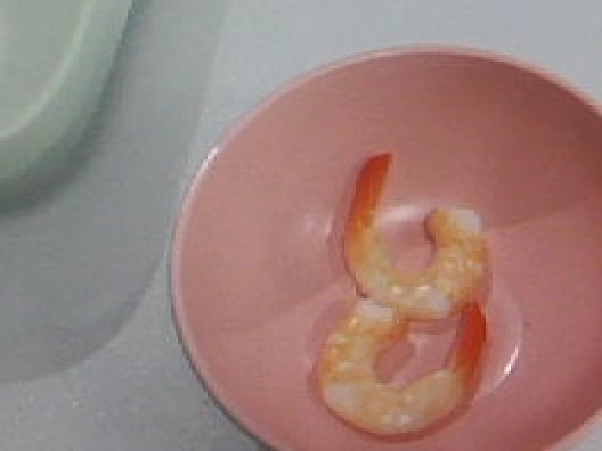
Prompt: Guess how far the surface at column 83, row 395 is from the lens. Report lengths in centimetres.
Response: 35.8

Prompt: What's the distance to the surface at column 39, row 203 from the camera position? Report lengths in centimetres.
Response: 39.6

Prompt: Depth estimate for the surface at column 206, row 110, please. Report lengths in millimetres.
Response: 408

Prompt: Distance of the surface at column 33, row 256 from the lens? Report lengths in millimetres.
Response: 386

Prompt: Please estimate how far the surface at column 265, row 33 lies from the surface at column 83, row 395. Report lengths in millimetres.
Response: 150

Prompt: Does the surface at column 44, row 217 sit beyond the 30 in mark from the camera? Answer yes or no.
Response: no

